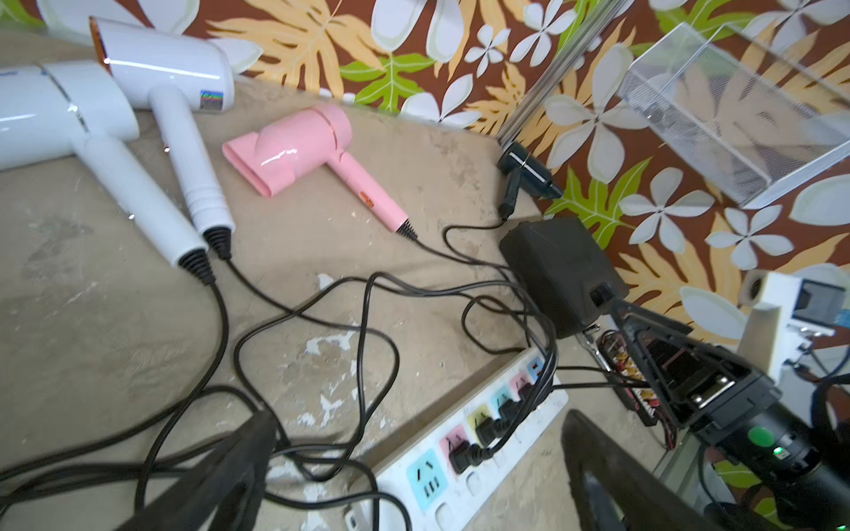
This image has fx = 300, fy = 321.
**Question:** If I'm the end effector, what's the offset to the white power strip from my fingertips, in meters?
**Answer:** 0.017 right / 0.211 down / 0.087 forward

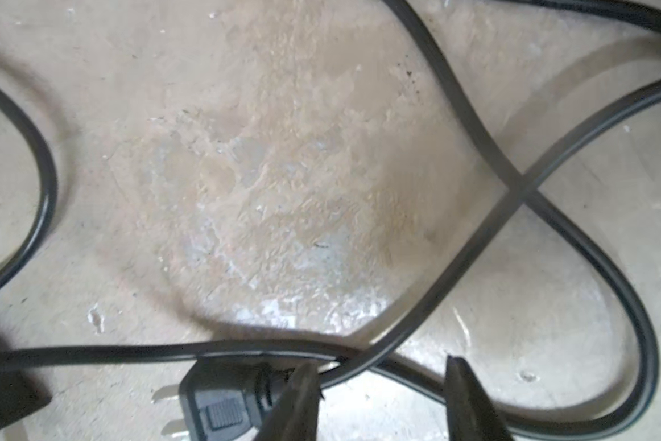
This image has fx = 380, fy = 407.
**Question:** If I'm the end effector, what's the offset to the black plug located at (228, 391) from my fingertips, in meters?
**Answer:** 0.050 left / 0.030 down / 0.019 forward

